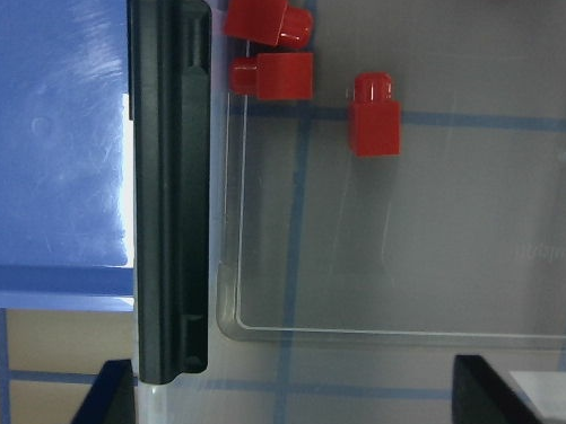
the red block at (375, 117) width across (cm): 3.4
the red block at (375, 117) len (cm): 5.8
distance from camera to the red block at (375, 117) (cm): 35.6
